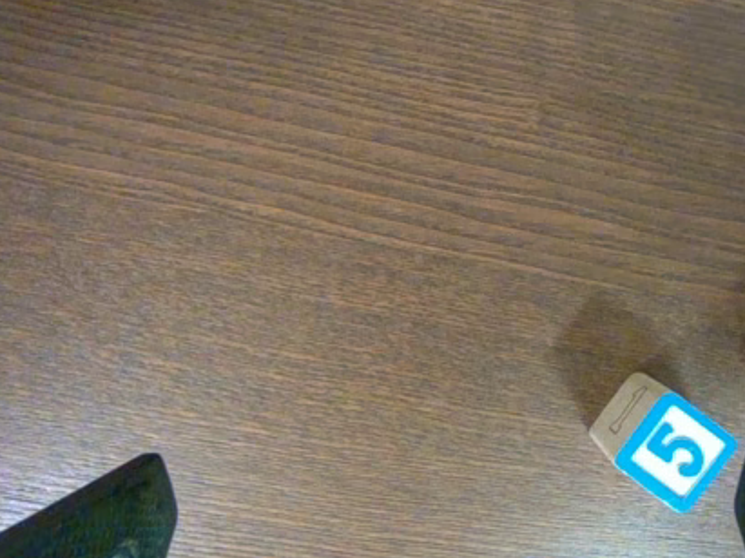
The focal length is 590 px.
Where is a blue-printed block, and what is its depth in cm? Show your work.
Position in the image: (673, 455)
Endpoints: (647, 490), (704, 415)
Span in the image = sqrt((704 - 647)^2 + (490 - 415)^2) = 94 px
Real span ≈ 3.0 cm
Distance = focal length * real span / span in the image = 590 * 3.0 / 94 = 18.8 cm
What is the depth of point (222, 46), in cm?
20.5
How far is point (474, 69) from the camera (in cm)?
20.9
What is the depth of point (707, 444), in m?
0.186
